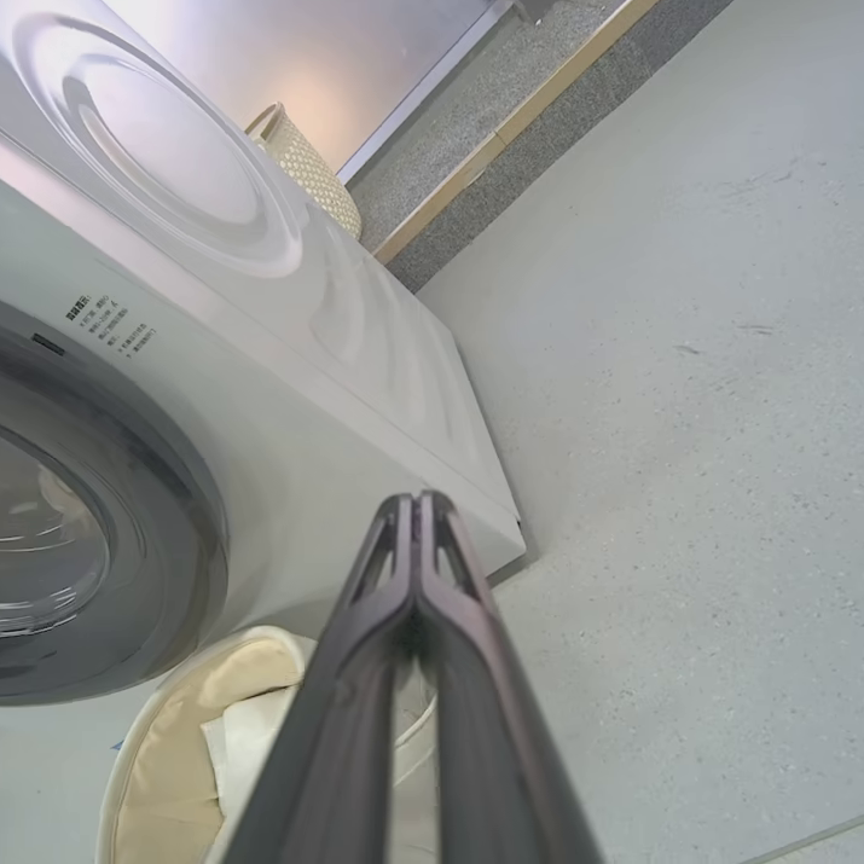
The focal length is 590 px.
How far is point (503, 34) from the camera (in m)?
1.181
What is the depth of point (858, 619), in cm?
43.2
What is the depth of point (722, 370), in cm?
63.2
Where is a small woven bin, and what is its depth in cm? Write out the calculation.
Pixel: (305, 161)
Opposite edges: (260, 114), (360, 214)
Span in the image = √((360 − 260)² + (214 − 114)²) = 141 px
Actual span ≈ 25.2 cm
Depth = focal length × actual span / span in the image = 590 × 25.2 / 141 = 105.4 cm
